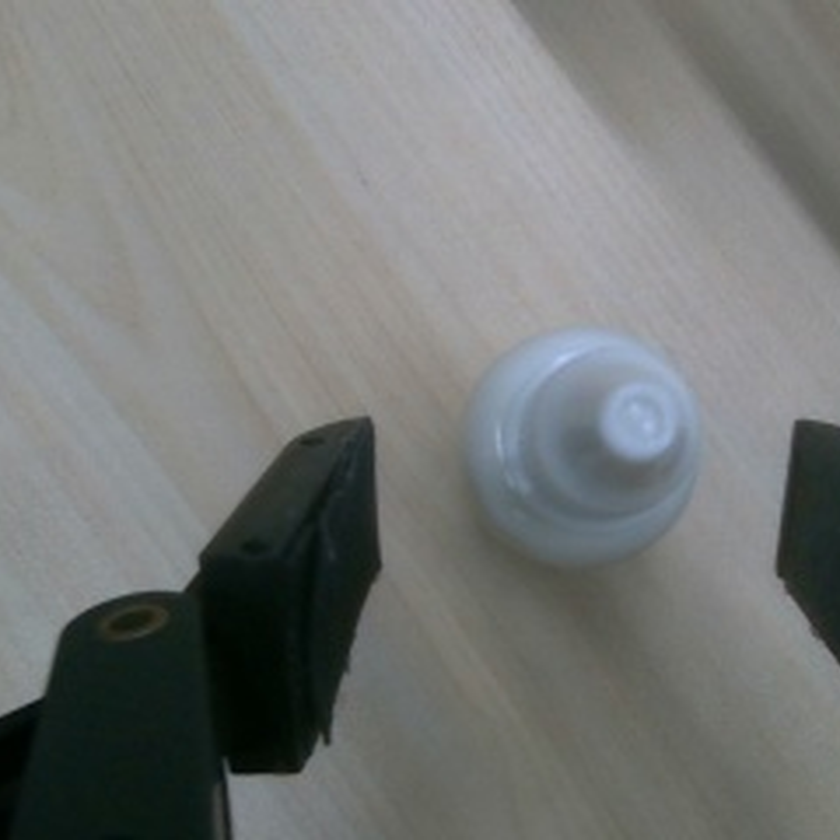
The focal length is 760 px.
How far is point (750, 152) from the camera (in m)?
0.151
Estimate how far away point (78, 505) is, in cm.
14.1
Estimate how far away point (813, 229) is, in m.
0.151
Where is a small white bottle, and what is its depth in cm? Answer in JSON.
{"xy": [544, 400], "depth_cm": 13.9}
